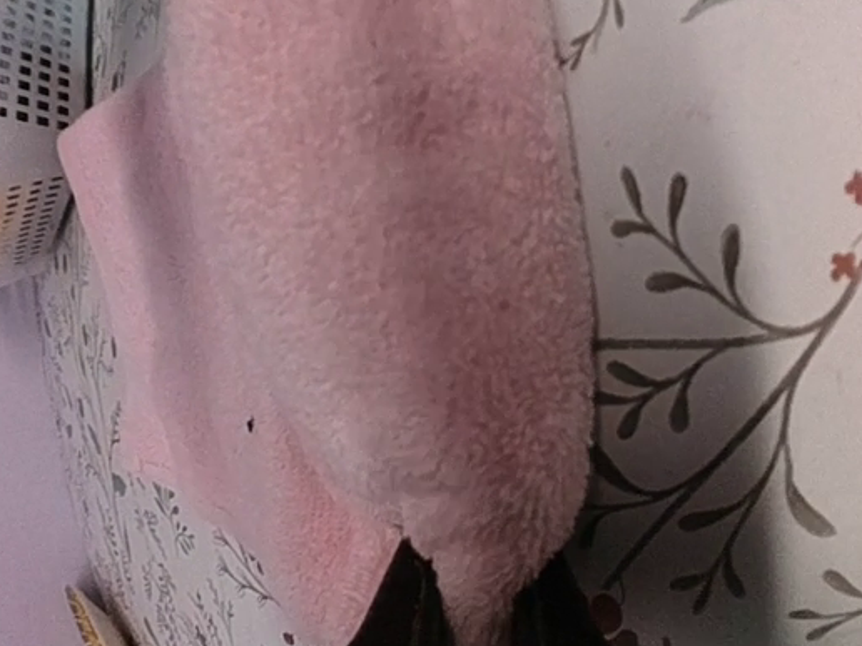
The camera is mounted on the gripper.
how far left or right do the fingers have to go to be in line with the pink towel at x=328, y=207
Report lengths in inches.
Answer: Estimate: 0.8 in to the left.
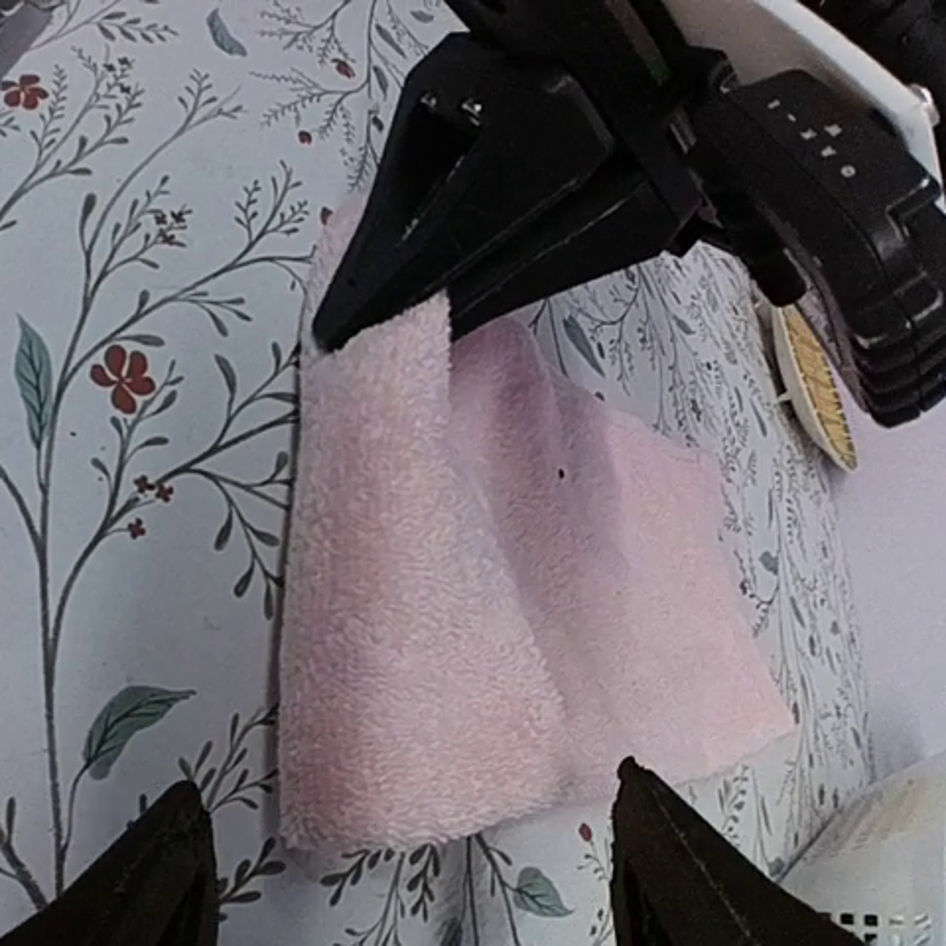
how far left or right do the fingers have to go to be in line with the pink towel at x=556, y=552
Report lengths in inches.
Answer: Estimate: 1.9 in to the right.
